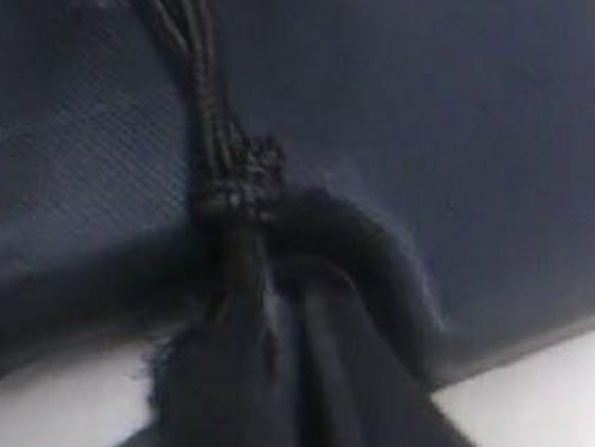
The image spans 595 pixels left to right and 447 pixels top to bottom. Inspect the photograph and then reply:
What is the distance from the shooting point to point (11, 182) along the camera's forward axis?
0.20m

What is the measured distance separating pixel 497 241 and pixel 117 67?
8.7 centimetres

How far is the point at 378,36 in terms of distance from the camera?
0.22 metres

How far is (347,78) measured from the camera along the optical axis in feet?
0.71

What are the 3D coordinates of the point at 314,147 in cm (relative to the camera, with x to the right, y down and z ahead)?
(0.3, -1.6, 21.1)

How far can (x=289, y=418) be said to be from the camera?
3.62 inches

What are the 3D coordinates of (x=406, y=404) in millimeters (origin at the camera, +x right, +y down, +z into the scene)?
(9, 16, 91)

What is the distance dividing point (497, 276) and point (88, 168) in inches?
3.38

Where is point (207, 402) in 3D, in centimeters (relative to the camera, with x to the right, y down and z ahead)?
(-0.8, 1.5, 9.1)

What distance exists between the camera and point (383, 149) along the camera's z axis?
8.46 inches

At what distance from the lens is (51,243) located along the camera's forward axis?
0.650 feet

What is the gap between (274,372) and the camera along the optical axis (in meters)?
0.10

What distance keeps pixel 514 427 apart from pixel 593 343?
0.099 feet

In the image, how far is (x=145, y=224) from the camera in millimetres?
202

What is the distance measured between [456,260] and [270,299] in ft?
0.34

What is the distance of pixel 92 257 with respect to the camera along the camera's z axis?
199mm

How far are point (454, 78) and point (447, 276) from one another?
4.4 cm
